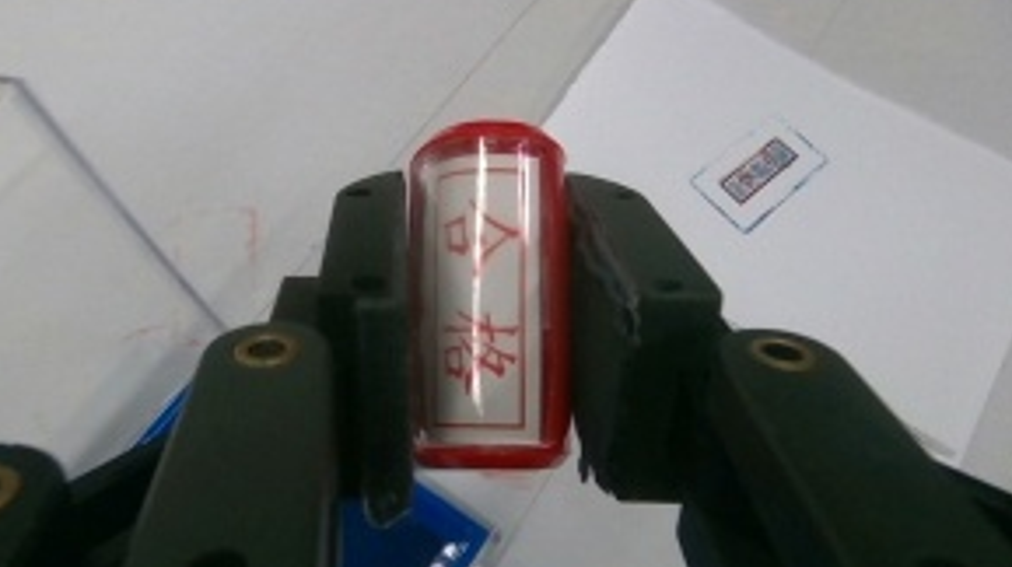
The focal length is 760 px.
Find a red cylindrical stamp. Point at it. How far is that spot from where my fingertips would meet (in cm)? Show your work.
Where the fingertips would meet: pixel (464, 278), depth ≈ 10.8 cm
Red cylindrical stamp: pixel (488, 236), depth ≈ 10.2 cm
Ahead = object depth - fingertip depth = 10.2 - 10.8 = -0.6 cm
Right of the fingertips ≈ 0.3 cm
Down from the fingertips ≈ -0.6 cm
Straight-line distance = √(ahead² + right² + down²) = √((-0.6)² + 0.3² + (-0.6)²) = 0.9 cm
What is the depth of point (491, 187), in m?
0.10
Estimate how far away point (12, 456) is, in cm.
6.6
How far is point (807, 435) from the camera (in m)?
0.07
